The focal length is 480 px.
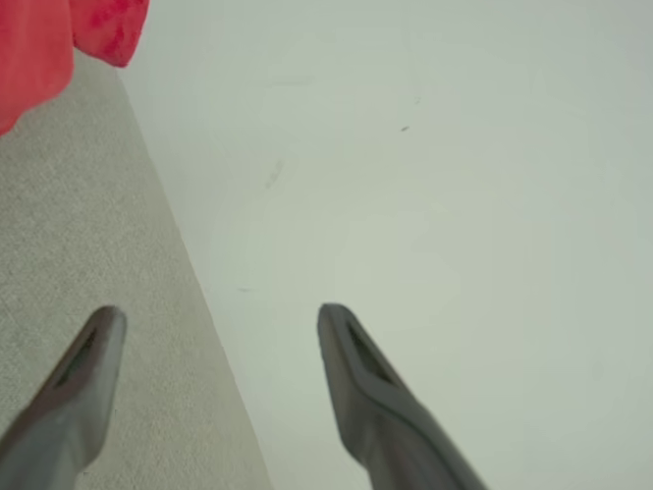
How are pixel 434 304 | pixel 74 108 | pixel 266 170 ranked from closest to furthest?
pixel 74 108 → pixel 266 170 → pixel 434 304

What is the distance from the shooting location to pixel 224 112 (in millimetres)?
552

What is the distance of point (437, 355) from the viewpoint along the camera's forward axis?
0.760 metres

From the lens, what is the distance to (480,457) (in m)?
0.870

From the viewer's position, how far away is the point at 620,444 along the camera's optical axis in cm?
87.3

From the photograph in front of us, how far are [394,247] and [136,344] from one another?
1.520ft

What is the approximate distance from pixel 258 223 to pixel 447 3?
1.040 feet

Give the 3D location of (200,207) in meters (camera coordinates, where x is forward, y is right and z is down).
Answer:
(0.611, -0.160, -0.048)

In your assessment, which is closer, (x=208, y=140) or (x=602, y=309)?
(x=208, y=140)

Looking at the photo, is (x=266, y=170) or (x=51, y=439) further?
(x=266, y=170)

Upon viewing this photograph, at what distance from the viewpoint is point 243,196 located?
1.999 feet

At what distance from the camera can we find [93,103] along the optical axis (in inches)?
10.18

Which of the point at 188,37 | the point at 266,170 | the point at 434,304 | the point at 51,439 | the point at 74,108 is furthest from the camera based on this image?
the point at 434,304

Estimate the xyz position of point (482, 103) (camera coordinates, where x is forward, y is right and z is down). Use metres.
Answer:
(0.581, 0.166, -0.155)

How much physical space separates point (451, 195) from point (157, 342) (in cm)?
45.3

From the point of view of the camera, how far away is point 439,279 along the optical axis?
0.696 m

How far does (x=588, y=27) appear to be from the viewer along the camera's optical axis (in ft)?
1.804

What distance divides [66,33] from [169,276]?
0.212 meters

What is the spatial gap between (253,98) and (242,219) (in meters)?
0.157

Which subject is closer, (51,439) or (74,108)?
(51,439)

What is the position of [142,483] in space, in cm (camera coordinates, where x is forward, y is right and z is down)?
(22.4, -8.8, 11.8)

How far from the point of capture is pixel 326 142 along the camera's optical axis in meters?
0.586

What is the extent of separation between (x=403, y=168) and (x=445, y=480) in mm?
561
